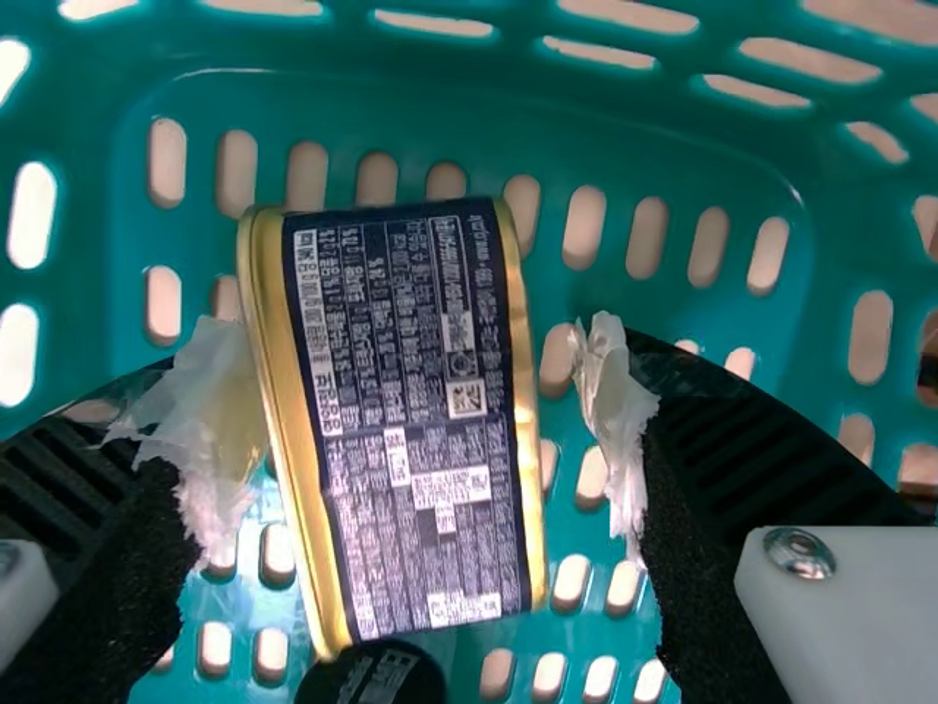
Looking at the can, how wide is it? In mm, please.
49mm
How long is it, the can? In mm, please.
85mm
Check which of the round black cap and the can is farther from the camera.
the round black cap
